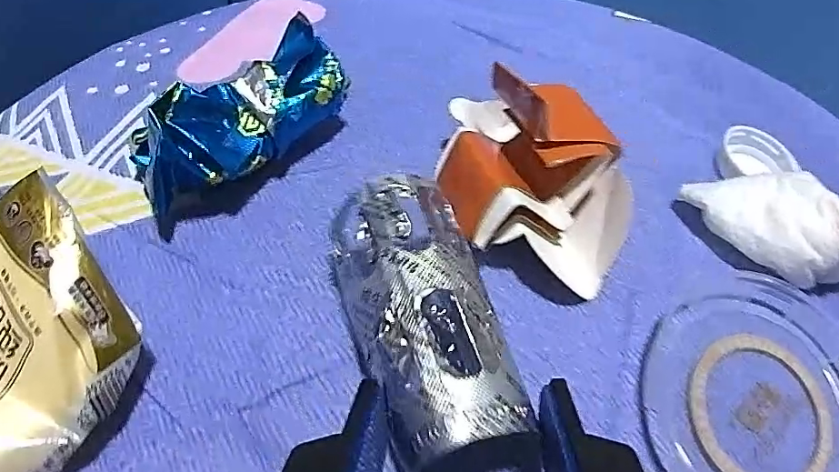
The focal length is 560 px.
The orange carton: how wide in mm? Leave out the unit. 59
Checking: how far is the orange carton at (533, 172) from the crumpled tissue at (781, 224) in mm? Leave out the unit. 92
Which of these two is further from the camera: the silver blister pack, the crumpled tissue? crumpled tissue
Tell me: the gold snack bag or the orange carton, which is nearer the camera? gold snack bag
I want to know how far the blue foil wrapper is from the camera. Answer in mm. Leave out the unit. 153
